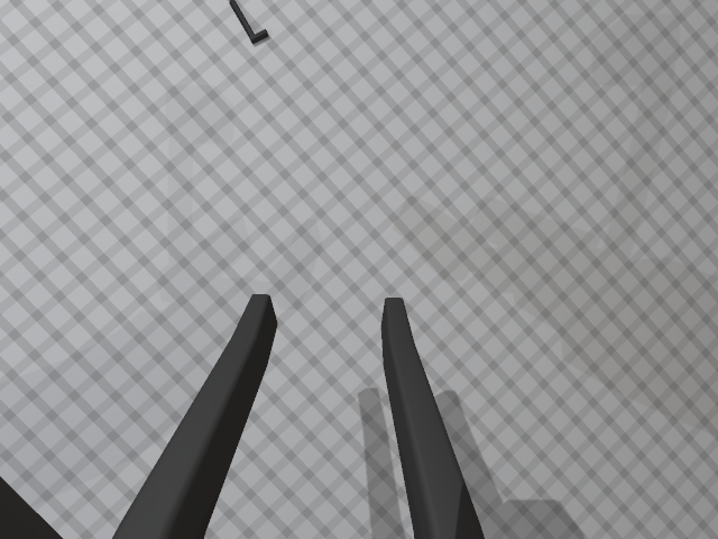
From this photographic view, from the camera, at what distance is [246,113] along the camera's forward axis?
0.233 metres

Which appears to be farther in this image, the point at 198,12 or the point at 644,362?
the point at 644,362

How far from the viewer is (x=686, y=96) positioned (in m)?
0.260

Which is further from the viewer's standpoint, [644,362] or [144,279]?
[644,362]

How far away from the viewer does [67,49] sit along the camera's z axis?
22.5 cm

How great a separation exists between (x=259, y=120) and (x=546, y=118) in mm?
243

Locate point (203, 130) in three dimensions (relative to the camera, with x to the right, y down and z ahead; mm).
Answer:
(-123, -110, 231)

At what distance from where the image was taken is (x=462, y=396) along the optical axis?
24.1 cm

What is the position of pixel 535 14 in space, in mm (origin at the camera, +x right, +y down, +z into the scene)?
(153, -221, 252)

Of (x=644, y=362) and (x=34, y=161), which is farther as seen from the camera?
(x=644, y=362)

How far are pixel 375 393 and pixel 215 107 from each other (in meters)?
0.263

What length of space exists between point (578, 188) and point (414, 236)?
0.150m

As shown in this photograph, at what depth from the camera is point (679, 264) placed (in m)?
0.257

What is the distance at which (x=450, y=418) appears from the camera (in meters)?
0.240

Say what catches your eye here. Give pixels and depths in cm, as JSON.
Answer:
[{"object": "hex key", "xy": [246, 25], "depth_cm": 23.0}]

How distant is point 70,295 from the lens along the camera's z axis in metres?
0.221

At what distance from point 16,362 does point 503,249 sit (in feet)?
1.278

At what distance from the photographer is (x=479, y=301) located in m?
0.244
